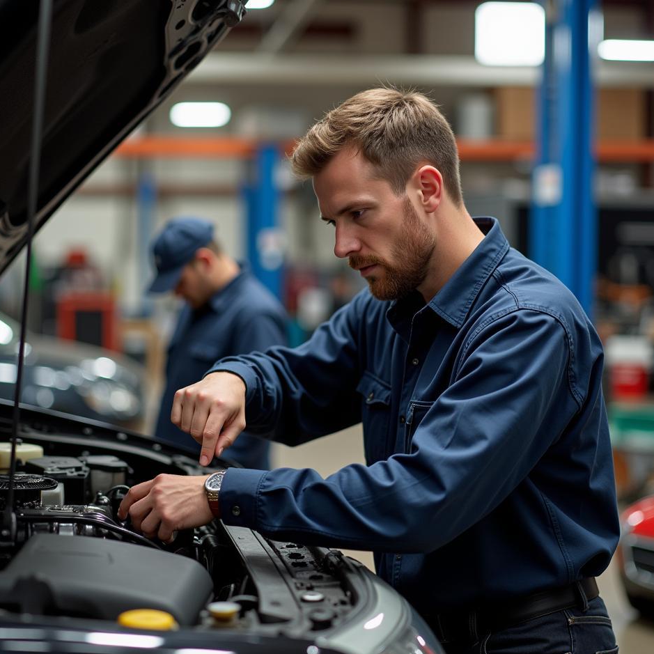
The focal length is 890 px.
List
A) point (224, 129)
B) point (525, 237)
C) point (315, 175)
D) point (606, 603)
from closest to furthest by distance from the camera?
point (315, 175), point (606, 603), point (525, 237), point (224, 129)

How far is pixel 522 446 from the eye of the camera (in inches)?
51.4

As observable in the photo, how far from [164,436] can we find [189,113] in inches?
553

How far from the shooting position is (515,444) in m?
1.29

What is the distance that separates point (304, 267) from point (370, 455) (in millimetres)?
14575

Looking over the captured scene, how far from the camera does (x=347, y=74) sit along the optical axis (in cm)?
1077

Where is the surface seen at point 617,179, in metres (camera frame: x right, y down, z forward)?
(4.18, -2.12, 12.86)

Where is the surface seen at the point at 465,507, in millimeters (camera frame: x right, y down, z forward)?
(197, 257, 1267)

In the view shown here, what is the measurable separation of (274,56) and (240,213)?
6.98 metres

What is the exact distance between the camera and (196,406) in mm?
1576

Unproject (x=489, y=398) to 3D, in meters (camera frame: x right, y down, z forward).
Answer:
(0.24, 0.10, 1.29)

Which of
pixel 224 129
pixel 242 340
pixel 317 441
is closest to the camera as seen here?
pixel 242 340

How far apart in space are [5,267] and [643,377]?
640 centimetres

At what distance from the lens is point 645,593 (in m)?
3.73

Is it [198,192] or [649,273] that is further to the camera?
[198,192]

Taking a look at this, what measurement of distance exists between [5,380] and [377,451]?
3772 millimetres

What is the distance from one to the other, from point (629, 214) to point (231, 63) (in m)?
5.05

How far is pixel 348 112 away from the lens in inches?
60.1

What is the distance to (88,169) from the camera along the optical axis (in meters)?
1.96

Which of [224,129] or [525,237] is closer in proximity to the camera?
[525,237]

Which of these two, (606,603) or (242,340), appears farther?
(606,603)

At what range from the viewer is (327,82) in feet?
36.4

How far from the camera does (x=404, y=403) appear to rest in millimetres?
1612
